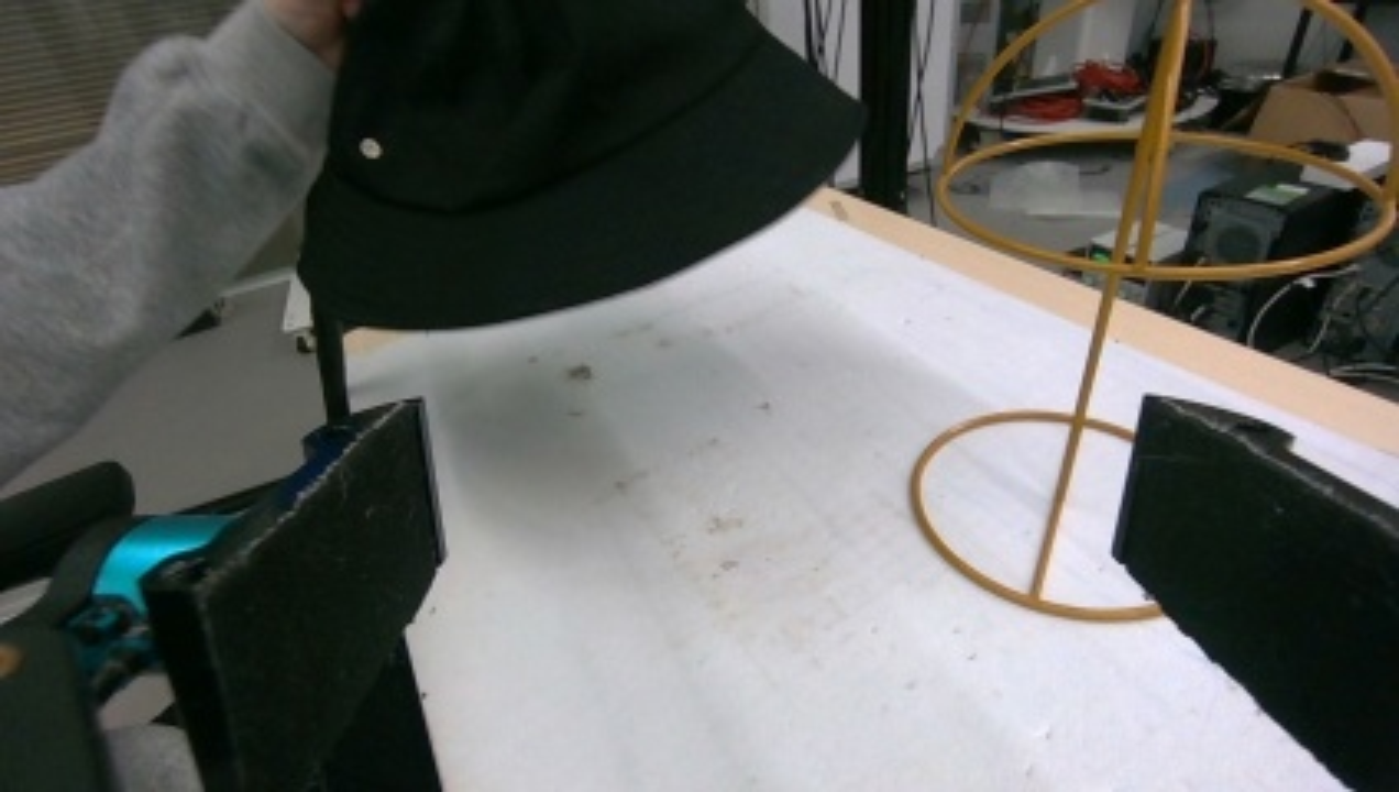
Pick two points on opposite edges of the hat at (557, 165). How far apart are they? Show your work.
Actual span ~ 24.3 cm
Endpoints: (325, 165), (833, 165)
Span in the image = 833 - 325 = 508 px
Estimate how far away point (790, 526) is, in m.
0.402
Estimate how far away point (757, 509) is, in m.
0.417
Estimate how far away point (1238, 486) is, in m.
0.070
